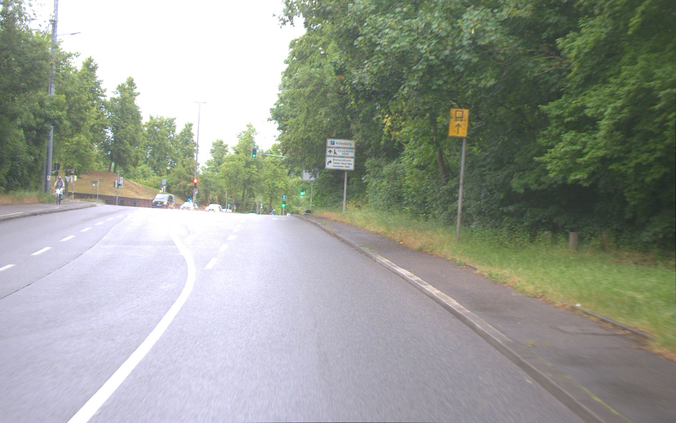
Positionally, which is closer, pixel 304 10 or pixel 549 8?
pixel 549 8

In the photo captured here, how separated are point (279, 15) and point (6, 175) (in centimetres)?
4356

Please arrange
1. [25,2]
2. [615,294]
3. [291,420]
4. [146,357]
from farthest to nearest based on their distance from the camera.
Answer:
[25,2]
[615,294]
[146,357]
[291,420]

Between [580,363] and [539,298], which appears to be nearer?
[580,363]

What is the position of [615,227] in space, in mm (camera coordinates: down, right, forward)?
(439, 6003, 25887)

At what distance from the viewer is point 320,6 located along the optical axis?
29.8 metres

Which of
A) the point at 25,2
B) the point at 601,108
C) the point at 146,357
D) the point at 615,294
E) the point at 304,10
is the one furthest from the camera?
the point at 25,2

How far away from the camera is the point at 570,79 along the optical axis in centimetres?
2587

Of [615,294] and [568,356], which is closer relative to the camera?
[568,356]

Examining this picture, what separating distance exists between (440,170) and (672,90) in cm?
1905

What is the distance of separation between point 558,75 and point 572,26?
41.6 inches

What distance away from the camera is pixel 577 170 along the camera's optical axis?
2341 centimetres

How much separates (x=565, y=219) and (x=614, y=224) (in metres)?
1.19

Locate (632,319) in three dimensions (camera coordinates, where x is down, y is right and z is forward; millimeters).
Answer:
(1226, 3259, 13251)

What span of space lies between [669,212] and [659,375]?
15621 millimetres

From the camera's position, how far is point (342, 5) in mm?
28533

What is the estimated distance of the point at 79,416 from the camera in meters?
7.94

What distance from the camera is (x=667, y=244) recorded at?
2363 centimetres

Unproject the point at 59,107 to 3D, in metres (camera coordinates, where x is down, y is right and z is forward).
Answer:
(-6.50, -18.10, 79.12)

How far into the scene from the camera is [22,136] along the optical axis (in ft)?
215

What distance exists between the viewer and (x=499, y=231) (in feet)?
92.9

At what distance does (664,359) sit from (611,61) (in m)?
14.7

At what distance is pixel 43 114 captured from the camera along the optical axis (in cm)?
7093
